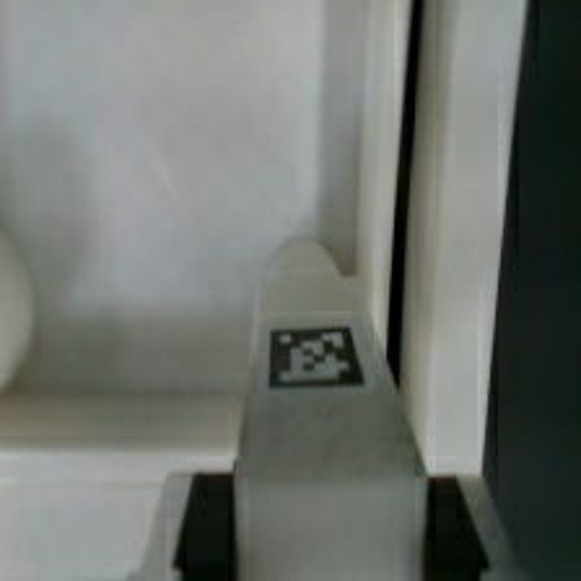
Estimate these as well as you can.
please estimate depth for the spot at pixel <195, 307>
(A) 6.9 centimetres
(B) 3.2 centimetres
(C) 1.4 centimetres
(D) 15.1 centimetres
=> D
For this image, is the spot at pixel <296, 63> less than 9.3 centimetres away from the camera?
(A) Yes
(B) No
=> B
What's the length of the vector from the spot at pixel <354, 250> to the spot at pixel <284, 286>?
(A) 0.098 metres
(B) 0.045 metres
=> B
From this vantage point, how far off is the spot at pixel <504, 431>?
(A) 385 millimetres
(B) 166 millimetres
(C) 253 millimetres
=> B
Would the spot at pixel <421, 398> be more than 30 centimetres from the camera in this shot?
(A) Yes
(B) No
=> B
